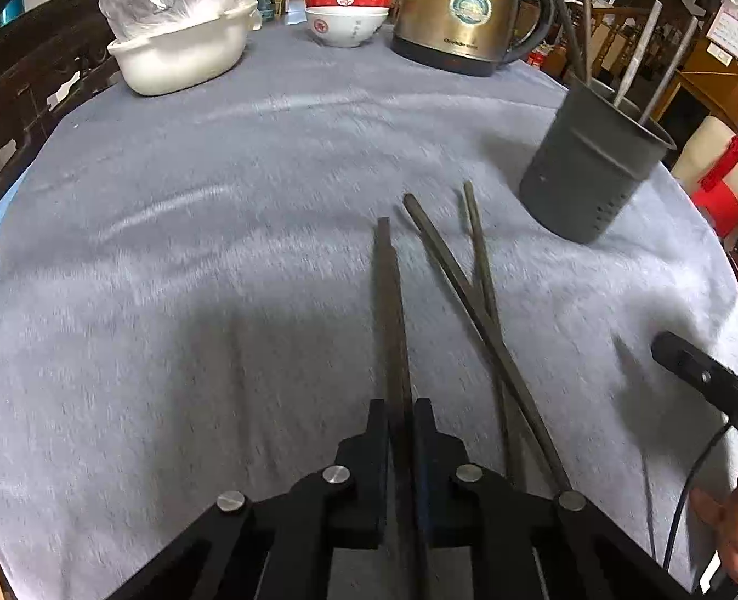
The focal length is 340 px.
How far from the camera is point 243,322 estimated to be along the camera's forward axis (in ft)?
0.481

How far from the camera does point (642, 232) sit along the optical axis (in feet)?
0.762

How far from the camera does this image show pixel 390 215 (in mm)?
191

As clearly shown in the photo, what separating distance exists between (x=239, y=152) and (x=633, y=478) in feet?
1.063

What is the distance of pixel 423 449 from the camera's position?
9.1 centimetres

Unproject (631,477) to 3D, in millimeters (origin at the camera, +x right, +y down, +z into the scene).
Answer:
(140, 94, 120)

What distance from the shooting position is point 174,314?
14.4 centimetres

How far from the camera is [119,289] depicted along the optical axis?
14.6 cm

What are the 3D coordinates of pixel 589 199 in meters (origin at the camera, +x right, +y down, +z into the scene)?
(0.137, -0.066, 0.173)

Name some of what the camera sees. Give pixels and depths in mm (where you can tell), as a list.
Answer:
- white dish (181, 56)
- brass kettle (461, 6)
- grey tablecloth (175, 276): 155 mm
- dark chopstick (389, 298): 161 mm

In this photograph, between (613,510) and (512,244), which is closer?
(613,510)

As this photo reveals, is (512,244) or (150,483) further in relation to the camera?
(512,244)

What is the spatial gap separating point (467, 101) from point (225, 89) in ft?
0.829

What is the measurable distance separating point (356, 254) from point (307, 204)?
0.151ft

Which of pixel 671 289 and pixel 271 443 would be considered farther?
pixel 671 289

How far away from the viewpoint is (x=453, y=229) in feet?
0.628

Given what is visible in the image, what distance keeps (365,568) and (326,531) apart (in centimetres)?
6.2

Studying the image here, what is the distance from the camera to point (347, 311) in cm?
15.5
